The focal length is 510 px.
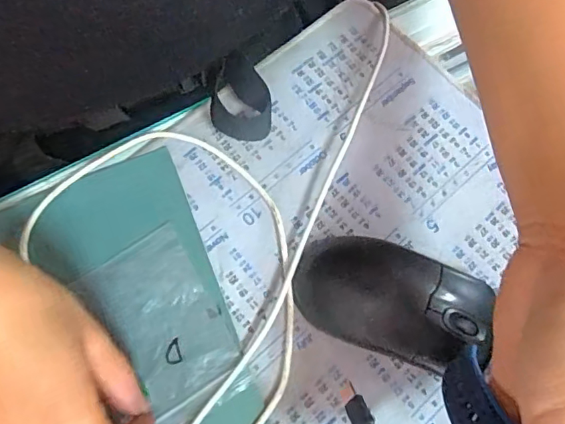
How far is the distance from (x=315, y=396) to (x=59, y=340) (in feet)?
0.437

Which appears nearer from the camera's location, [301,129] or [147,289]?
[147,289]

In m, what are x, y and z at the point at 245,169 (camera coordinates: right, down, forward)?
(-0.023, -0.027, 0.322)

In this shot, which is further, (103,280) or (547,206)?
(103,280)

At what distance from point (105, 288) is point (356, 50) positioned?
22.1 centimetres

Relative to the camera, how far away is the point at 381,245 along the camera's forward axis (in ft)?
0.931

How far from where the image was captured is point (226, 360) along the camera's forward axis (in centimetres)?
28.4

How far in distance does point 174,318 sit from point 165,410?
0.155ft

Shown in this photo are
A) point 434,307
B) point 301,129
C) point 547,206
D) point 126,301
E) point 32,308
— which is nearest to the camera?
point 547,206

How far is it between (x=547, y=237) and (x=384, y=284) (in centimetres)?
12.0

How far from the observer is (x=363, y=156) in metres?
0.321

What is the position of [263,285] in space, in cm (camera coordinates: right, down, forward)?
(-1.1, 4.2, 30.0)

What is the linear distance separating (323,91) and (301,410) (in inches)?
7.69

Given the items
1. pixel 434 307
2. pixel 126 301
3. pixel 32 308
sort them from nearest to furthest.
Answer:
pixel 32 308 → pixel 434 307 → pixel 126 301

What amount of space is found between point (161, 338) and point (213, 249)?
5.6 centimetres

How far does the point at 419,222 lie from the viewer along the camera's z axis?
1.008ft

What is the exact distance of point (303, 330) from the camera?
0.291m

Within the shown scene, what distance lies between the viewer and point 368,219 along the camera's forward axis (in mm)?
310

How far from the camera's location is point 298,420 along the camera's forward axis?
0.915 ft

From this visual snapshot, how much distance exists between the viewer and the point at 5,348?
0.216 m

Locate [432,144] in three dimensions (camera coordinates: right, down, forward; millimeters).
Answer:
(97, -43, 322)

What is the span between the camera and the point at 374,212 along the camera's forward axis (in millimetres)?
311
